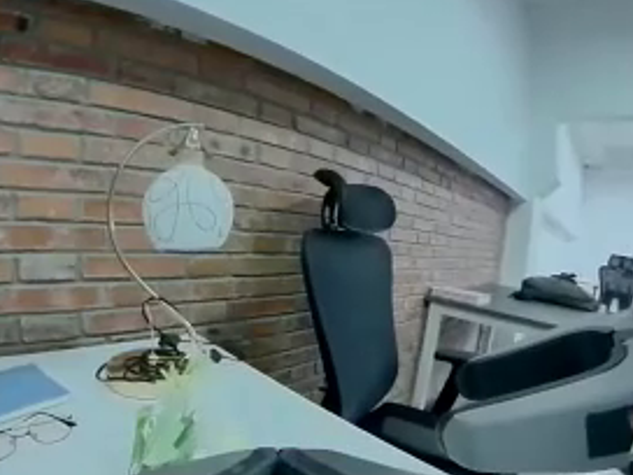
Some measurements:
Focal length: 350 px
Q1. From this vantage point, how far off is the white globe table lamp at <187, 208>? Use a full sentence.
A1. From the viewpoint of this photo, the white globe table lamp at <187, 208> is 17.2 in away.

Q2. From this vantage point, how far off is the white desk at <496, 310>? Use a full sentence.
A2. The image puts the white desk at <496, 310> at a depth of 53.3 in.

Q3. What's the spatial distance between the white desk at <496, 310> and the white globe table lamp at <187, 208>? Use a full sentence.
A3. The actual distance between the white desk at <496, 310> and the white globe table lamp at <187, 208> is close to 56.0 in.

